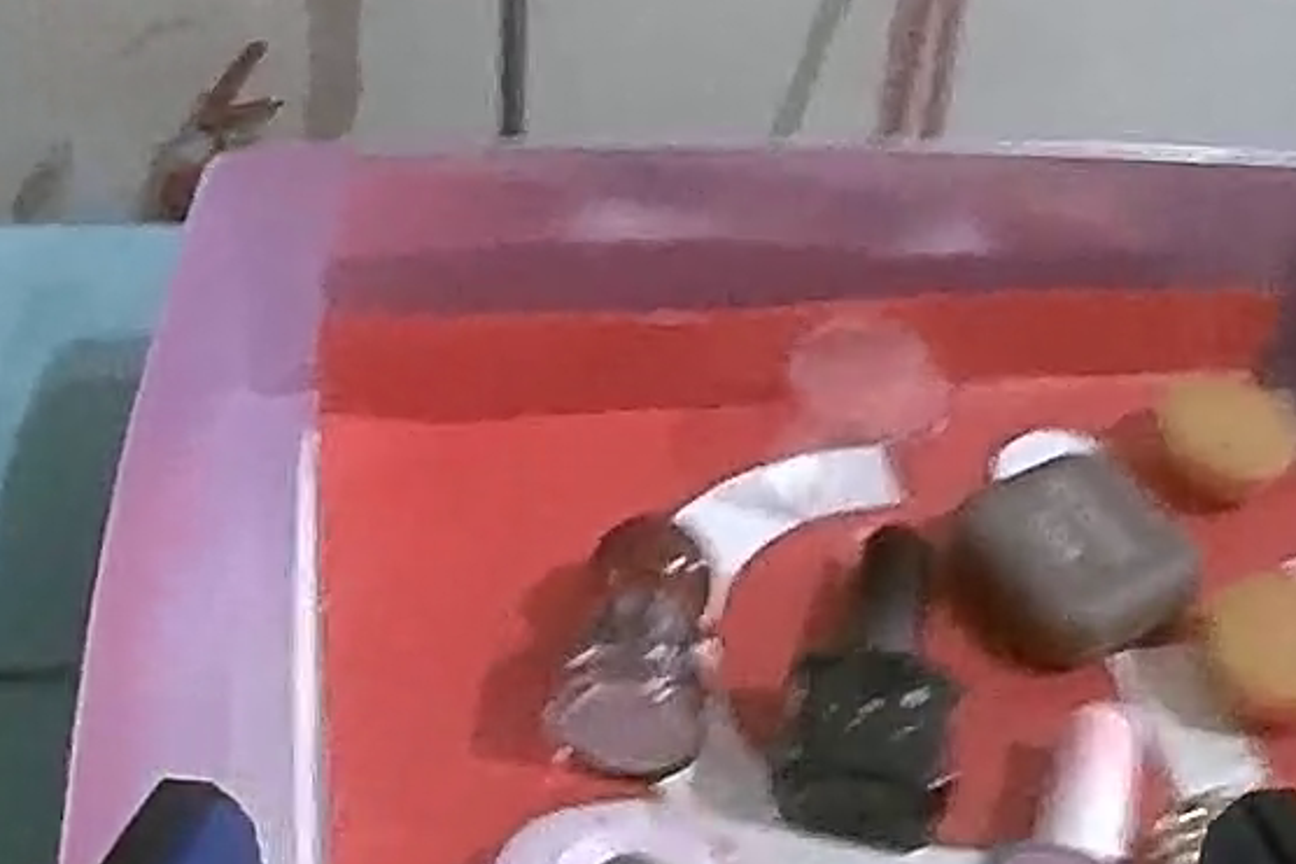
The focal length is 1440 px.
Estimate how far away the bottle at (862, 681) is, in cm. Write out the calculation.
Actual size ≈ 3.1 cm
Edge pixels: (796, 666), (955, 702)
Size in pixels = √((955 − 796)² + (702 − 666)²) = 163 px
Distance from the camera = focal length × actual size ÷ size in pixels = 1440 × 3.1 ÷ 163 = 27.4 cm
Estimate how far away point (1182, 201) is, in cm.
36.8
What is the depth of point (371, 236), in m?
0.33
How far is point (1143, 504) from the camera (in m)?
0.33
